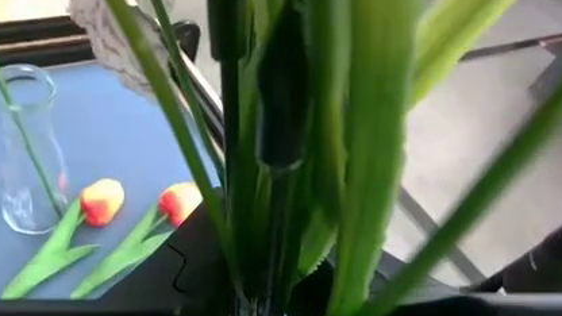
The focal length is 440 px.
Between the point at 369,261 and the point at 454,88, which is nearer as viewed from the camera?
the point at 369,261

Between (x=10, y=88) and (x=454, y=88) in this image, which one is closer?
(x=10, y=88)

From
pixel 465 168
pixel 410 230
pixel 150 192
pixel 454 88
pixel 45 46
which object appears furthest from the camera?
pixel 454 88

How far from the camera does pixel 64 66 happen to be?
19.35 inches

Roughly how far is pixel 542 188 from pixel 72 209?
2.272m

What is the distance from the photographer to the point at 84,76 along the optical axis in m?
0.491

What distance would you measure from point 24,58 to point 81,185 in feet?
0.636

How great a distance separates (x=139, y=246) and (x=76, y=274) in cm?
5.5

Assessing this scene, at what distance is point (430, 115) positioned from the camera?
90.81 inches

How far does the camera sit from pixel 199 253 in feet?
0.231

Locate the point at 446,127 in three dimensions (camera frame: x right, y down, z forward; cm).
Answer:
(79.9, -15.4, 227.8)

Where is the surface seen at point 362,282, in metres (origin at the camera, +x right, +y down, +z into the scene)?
(0.011, 0.018, 0.065)

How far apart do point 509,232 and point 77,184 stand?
1882 mm

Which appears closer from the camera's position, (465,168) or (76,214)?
(76,214)

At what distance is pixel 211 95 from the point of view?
512mm

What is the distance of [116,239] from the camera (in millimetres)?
373

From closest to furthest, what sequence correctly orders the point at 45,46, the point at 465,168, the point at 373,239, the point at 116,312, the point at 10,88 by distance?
1. the point at 116,312
2. the point at 373,239
3. the point at 10,88
4. the point at 45,46
5. the point at 465,168

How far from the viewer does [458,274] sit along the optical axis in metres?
1.665

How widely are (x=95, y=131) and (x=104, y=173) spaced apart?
57mm

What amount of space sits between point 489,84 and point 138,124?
104.30 inches

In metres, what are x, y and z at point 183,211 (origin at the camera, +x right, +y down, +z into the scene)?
(-0.088, 0.047, 0.385)

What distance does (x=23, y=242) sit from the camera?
1.126 feet

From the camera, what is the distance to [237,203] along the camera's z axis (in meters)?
0.077
